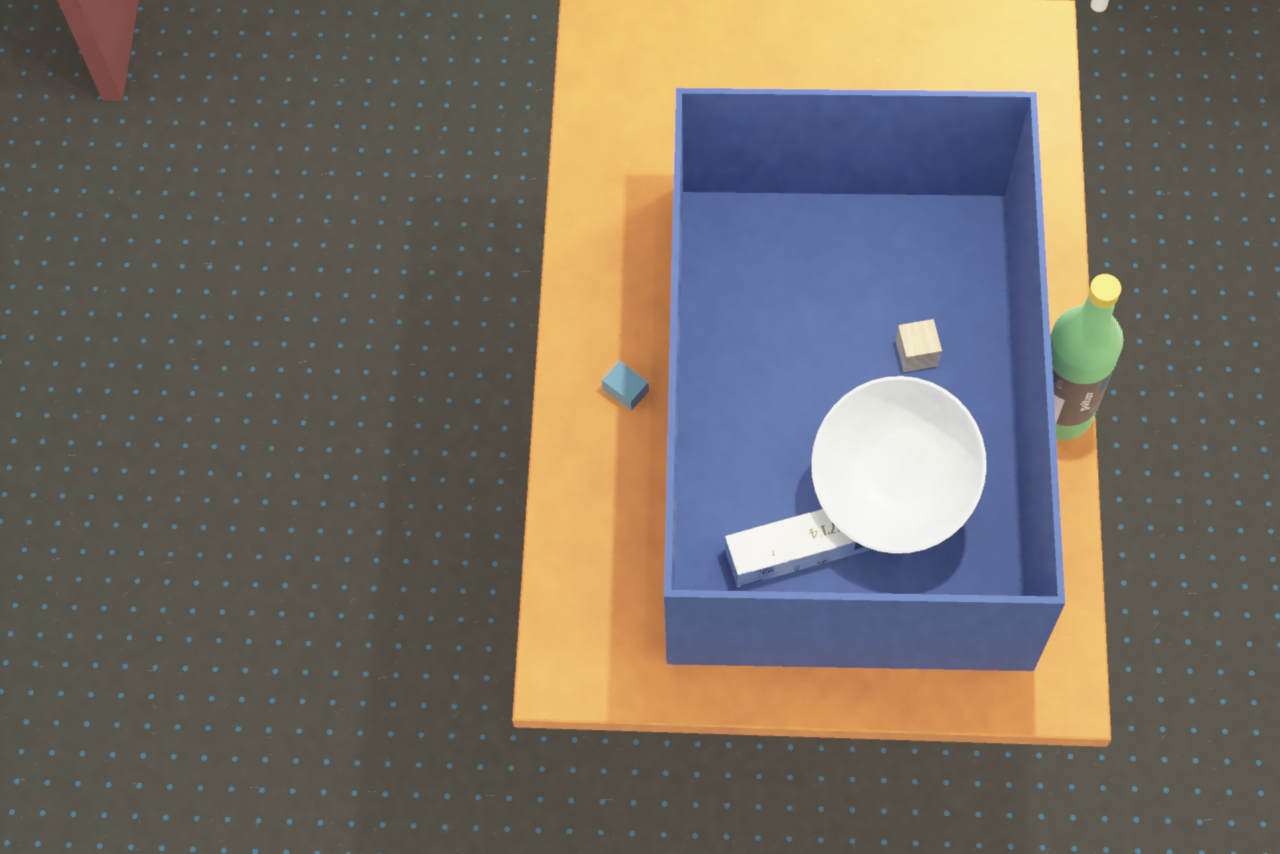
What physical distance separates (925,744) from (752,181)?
105.8cm

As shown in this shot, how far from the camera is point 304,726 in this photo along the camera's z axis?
3305mm

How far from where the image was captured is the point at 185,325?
3.588 meters

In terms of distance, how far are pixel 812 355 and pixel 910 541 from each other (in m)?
0.283

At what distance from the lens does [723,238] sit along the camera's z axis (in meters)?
2.605

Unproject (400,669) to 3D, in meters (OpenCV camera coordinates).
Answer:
(-0.365, 0.370, 3.339)

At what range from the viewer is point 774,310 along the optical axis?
256.4 cm

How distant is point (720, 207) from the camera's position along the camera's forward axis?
2.622m

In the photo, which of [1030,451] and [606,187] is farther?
[606,187]

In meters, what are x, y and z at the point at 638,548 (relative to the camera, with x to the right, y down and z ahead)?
(-0.002, 0.136, 2.449)

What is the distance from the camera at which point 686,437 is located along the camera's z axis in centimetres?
250.0

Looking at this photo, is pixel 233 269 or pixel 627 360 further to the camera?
pixel 233 269

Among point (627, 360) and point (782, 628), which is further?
point (627, 360)

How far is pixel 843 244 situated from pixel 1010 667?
55.2 cm

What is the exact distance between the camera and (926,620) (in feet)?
7.341

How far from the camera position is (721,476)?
248.0 cm

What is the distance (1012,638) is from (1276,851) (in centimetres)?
113.4
